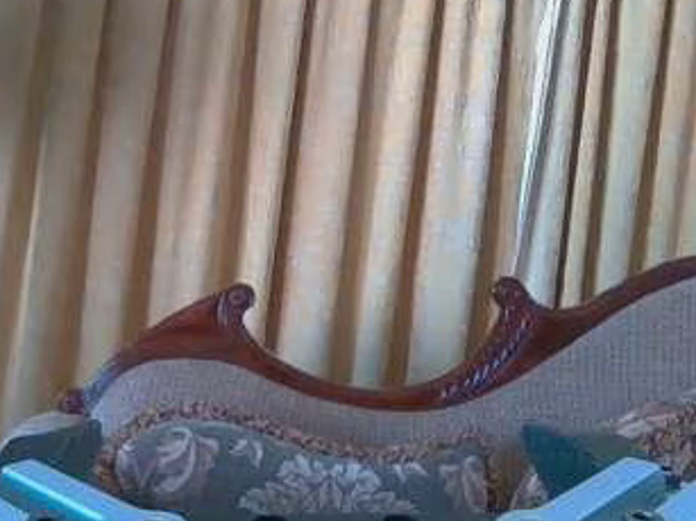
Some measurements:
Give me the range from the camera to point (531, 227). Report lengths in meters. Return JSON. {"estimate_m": 2.42}
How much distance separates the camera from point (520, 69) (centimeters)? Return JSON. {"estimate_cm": 239}
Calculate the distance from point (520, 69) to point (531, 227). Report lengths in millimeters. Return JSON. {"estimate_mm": 421}
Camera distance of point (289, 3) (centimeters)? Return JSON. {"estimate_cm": 235}
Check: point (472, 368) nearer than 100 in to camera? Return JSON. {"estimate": true}
